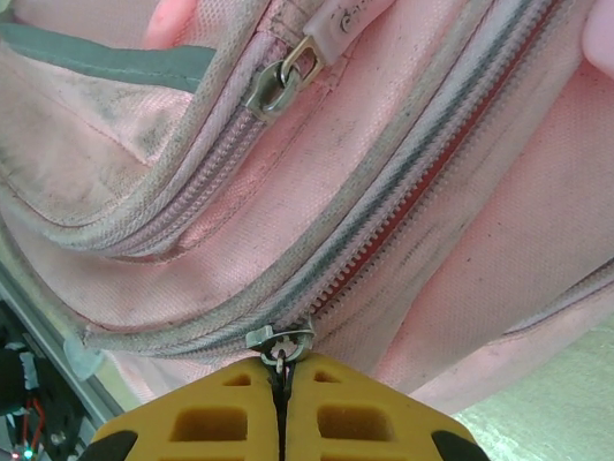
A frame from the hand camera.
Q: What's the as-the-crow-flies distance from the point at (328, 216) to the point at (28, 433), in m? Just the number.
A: 0.49
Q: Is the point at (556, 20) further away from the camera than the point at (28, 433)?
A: nope
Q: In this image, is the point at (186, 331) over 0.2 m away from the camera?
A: nope
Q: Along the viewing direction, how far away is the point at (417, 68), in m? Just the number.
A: 0.09
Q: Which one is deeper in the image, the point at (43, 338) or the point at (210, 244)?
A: point at (43, 338)
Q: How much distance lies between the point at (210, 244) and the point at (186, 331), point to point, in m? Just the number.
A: 0.02
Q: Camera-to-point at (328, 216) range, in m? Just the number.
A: 0.09
